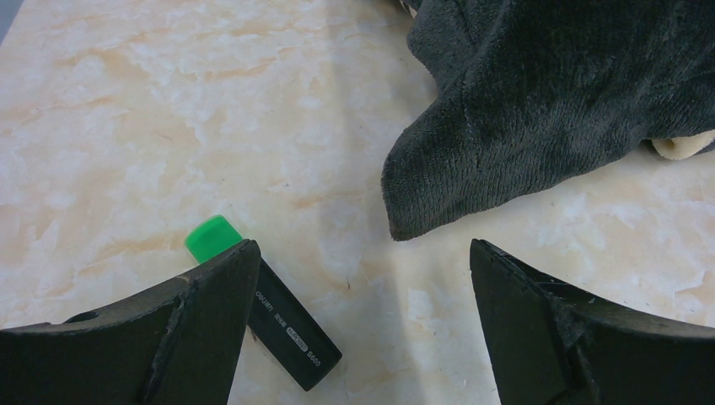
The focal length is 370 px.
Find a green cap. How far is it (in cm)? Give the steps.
Position in the image: (214, 235)
Opposite edges: (191, 252), (231, 225)
Size in pixels = sqrt((231 - 191)**2 + (252 - 225)**2) = 48 px
Actual size ~ 2.6 cm
Depth = focal length * actual size / size in pixels = 370 * 2.6 / 48 = 20.0 cm
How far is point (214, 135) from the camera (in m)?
0.255
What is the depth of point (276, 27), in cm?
31.2
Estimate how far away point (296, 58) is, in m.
0.293
